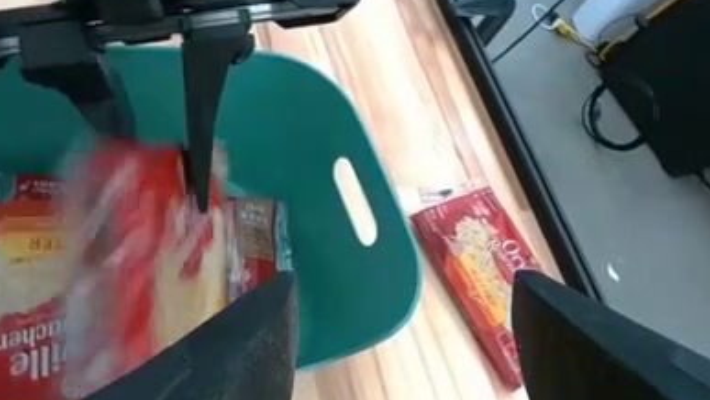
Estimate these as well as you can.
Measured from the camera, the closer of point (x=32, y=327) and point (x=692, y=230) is point (x=32, y=327).
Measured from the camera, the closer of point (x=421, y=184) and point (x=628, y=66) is point (x=421, y=184).
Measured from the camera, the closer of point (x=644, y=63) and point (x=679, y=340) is point (x=679, y=340).
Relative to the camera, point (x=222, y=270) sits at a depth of 0.31 metres.
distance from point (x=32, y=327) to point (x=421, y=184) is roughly 0.34 metres
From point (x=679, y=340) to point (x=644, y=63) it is 1.04 metres.
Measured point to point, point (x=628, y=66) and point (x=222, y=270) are 2.35 metres apart.
